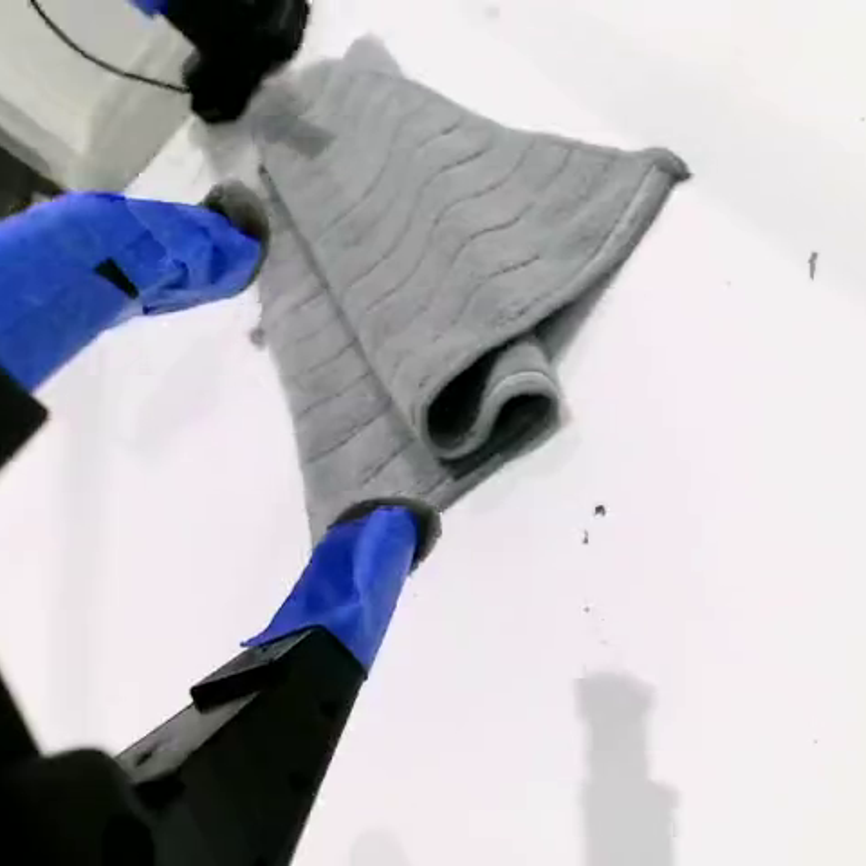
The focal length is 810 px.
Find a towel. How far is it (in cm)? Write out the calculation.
Pixel: (441, 233)
Edges: (322, 531), (479, 116)
Size in the image = sqrt((479 - 322)**2 + (531 - 116)**2) = 444 px
Actual size ~ 18.6 cm
Distance = focal length * actual size / size in the image = 810 * 18.6 / 444 = 33.9 cm
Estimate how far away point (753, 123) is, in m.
0.253
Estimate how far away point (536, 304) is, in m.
0.260
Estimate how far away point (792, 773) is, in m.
0.166
